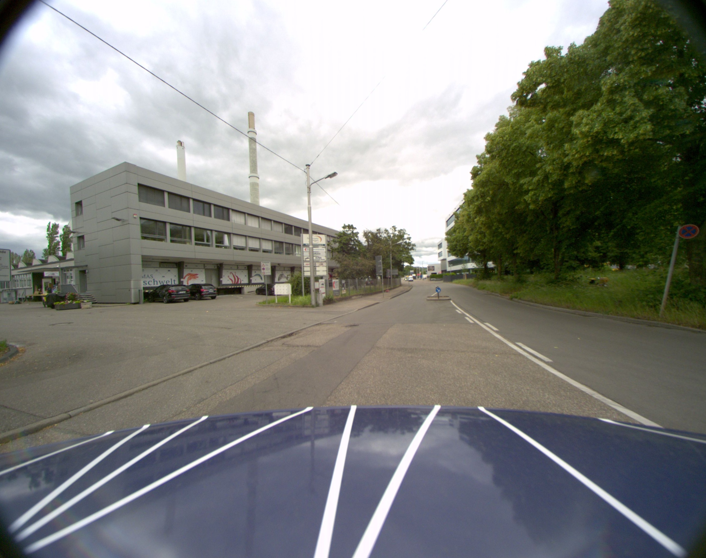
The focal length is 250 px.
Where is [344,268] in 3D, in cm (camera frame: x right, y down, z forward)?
(-102, -143, 2689)

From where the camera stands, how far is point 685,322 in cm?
729

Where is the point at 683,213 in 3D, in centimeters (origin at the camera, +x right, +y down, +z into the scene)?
(1106, -228, 833)

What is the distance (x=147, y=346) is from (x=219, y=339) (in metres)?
1.97

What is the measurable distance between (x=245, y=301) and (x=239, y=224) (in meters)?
13.9

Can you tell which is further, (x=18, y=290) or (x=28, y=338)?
(x=18, y=290)

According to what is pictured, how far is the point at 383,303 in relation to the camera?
2241 centimetres

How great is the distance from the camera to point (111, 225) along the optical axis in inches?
908

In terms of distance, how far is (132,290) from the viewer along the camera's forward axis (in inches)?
862

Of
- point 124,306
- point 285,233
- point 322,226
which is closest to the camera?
point 124,306

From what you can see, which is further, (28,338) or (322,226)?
(322,226)

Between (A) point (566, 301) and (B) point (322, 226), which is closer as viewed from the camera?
(A) point (566, 301)

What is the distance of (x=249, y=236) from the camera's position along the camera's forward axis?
33993 millimetres

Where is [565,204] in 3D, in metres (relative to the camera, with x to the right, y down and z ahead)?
(11.45, -4.17, 13.44)

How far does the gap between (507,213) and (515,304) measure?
603 cm

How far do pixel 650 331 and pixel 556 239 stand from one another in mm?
9486

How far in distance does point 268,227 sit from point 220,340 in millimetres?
32020

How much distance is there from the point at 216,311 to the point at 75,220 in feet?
81.8

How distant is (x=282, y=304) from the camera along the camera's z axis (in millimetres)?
17752

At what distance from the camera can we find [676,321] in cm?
749

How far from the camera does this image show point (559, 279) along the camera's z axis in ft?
51.6

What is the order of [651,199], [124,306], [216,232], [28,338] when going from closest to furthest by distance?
[651,199], [28,338], [124,306], [216,232]

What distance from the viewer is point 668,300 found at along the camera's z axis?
8365 millimetres
